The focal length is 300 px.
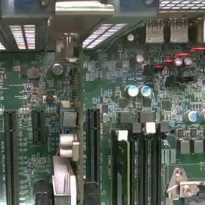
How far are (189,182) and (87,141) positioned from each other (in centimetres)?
8.5

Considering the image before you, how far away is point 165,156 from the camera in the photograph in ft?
0.798

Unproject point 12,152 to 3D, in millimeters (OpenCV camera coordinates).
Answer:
(-67, 38, 216)

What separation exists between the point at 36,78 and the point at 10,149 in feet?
0.187

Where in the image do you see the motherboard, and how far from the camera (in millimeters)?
(168, 105), 241 millimeters

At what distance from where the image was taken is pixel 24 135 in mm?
219

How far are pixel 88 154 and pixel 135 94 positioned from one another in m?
0.056

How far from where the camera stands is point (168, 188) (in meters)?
0.244

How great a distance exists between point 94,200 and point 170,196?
5.08 inches

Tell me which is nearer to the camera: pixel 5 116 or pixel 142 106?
pixel 5 116

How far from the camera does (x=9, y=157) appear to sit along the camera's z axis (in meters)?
0.216

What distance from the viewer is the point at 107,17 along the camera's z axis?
122mm

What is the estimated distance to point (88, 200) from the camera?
0.129 metres

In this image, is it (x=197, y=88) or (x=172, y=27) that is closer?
(x=172, y=27)

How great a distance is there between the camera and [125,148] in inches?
8.17

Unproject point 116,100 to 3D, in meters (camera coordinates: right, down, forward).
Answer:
(0.010, -0.002, 0.233)

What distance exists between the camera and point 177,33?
223mm
